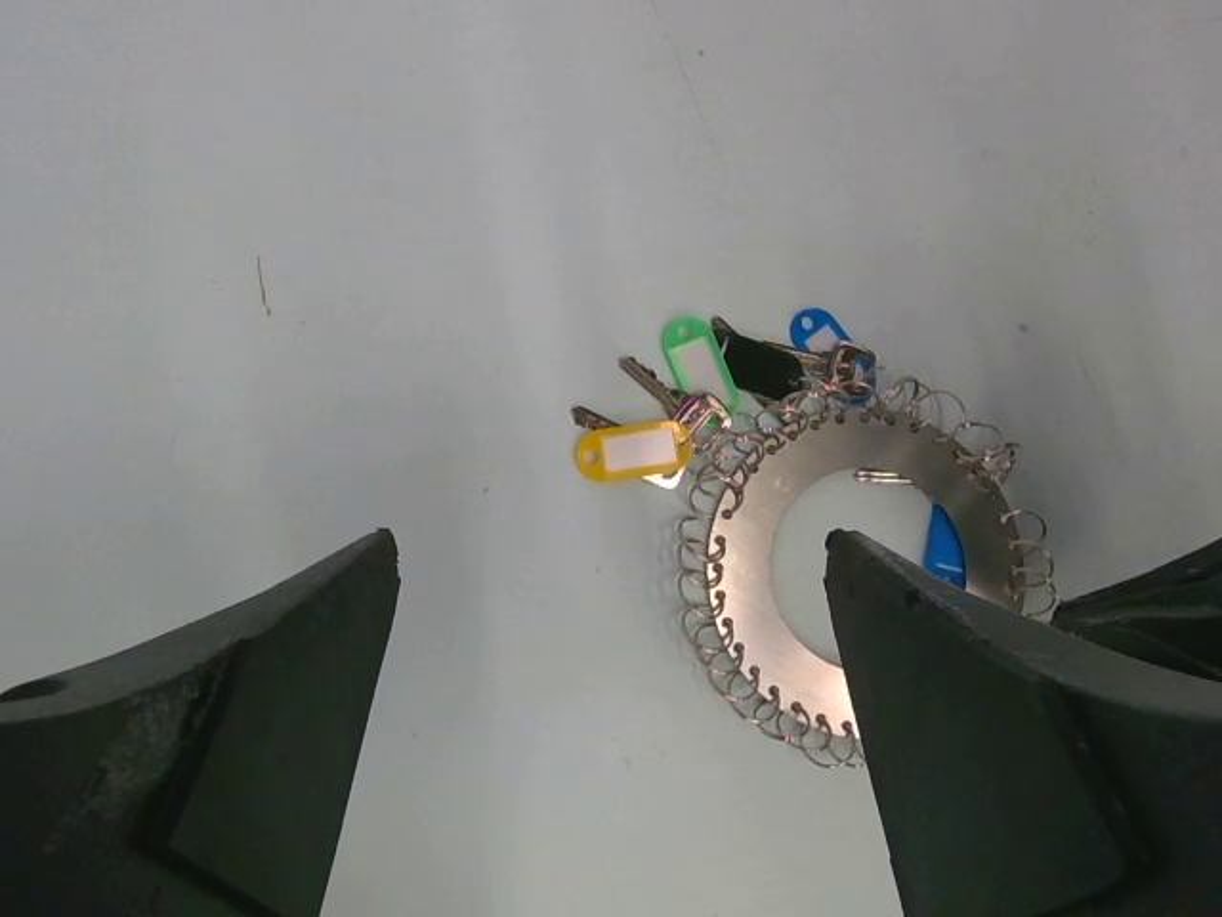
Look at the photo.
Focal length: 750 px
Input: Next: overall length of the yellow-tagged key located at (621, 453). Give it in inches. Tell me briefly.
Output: The length of the yellow-tagged key located at (621, 453) is about 1.9 inches.
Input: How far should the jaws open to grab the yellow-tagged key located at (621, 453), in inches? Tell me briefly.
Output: Side to side, the width of the yellow-tagged key located at (621, 453) is about 0.9 inches.
